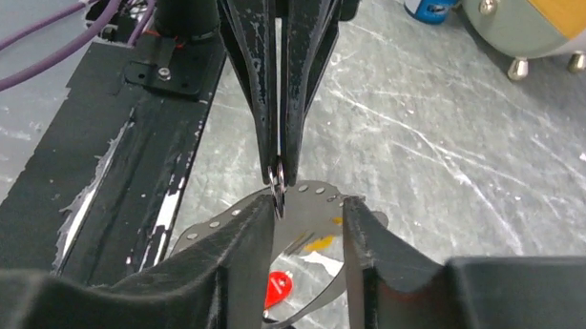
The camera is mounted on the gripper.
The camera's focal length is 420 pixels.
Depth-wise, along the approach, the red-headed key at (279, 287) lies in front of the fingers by 4.2 cm.
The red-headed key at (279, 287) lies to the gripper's left.
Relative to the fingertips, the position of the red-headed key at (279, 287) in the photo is lower.
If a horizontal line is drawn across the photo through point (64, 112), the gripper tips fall below it.
